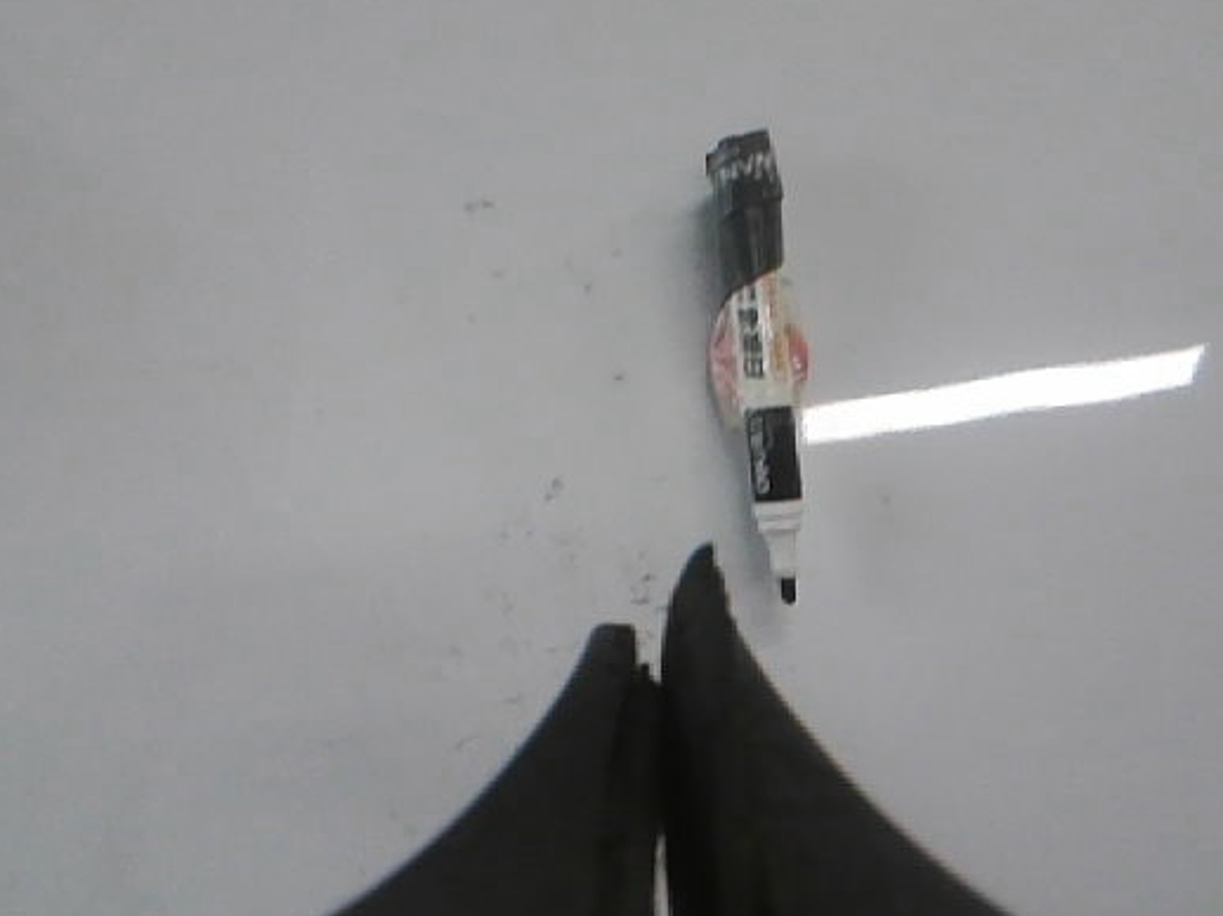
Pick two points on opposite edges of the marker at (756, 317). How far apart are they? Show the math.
Actual size ~ 11.6 cm
Edges: (752, 133), (762, 532)
Size in the image = sqrt((762 - 752)**2 + (532 - 133)**2) = 399 px
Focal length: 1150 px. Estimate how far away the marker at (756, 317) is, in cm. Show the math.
Depth = focal length * actual size / size in the image = 1150 * 11.6 / 399 = 33.4 cm
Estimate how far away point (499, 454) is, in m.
0.367
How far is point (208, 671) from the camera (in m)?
0.370
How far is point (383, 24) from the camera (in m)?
0.373
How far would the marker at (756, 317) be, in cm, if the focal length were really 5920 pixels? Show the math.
Depth = focal length * actual size / size in the image = 5920 * 11.6 / 399 = 172.1 cm
